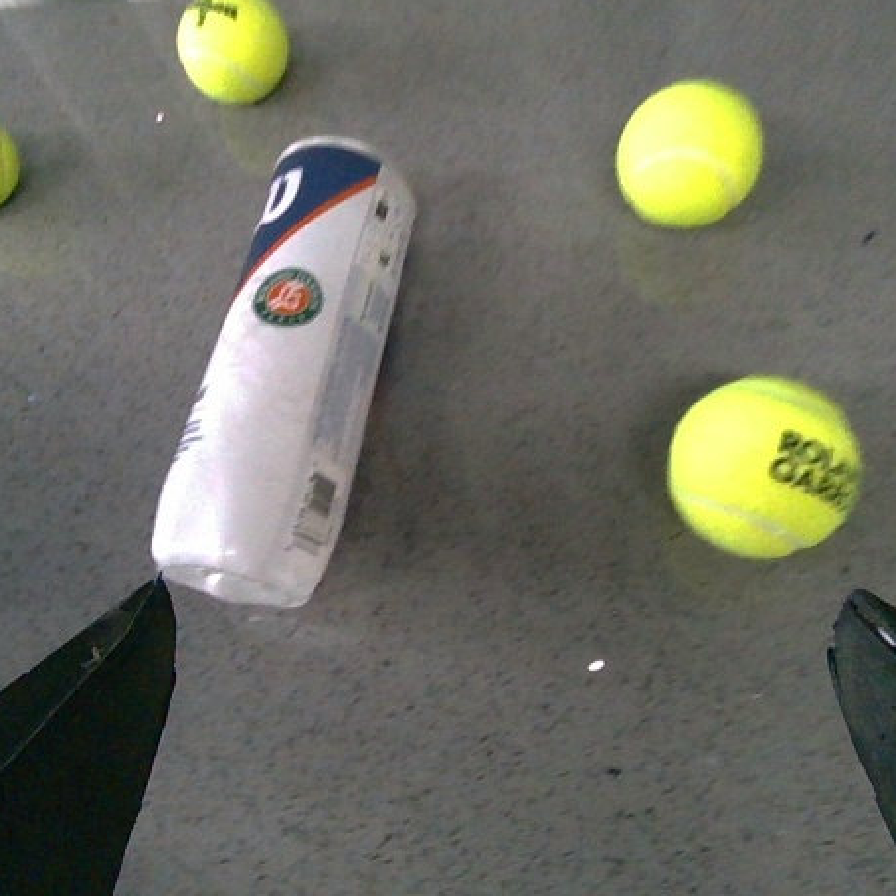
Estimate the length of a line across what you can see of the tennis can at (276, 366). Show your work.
Physical size ≈ 7.2 cm
Endpoints: (213, 345), (373, 399)
Size in pixels = √((373 − 213)² + (399 − 345)²) = 169 px
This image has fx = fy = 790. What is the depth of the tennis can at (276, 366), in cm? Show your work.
Distance from the camera = focal length × physical size ÷ size in pixels = 790 × 7.2 ÷ 169 = 33.7 cm
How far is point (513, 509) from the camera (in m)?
0.348
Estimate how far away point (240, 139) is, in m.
0.513
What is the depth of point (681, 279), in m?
0.389
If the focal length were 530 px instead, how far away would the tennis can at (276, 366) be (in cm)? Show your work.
Distance from the camera = focal length × physical size ÷ size in pixels = 530 × 7.2 ÷ 169 = 22.6 cm
